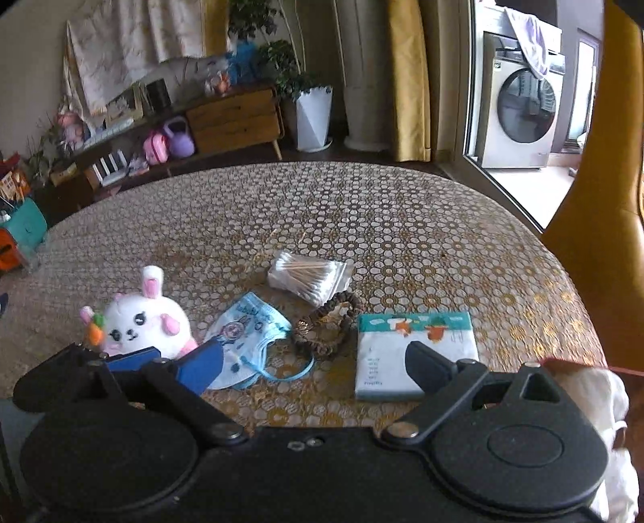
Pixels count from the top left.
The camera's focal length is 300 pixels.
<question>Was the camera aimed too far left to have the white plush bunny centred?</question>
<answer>no</answer>
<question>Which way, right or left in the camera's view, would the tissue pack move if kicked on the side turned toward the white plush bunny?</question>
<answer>right</answer>
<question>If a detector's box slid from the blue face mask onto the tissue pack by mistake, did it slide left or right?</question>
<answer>right</answer>
